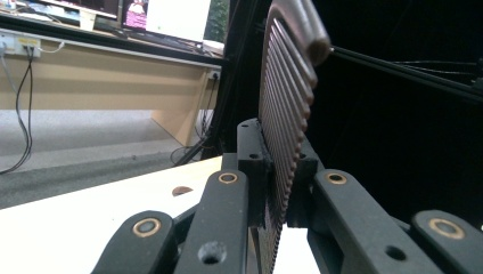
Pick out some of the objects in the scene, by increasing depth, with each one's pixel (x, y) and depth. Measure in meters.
1. wooden desk: [68, 233]; 0.321 m
2. white power socket: [15, 45]; 1.059 m
3. wooden desk: [93, 70]; 1.314 m
4. black cable: [26, 153]; 1.408 m
5. computer monitor: [183, 19]; 1.795 m
6. white power socket: [214, 72]; 1.844 m
7. black cable: [204, 119]; 1.979 m

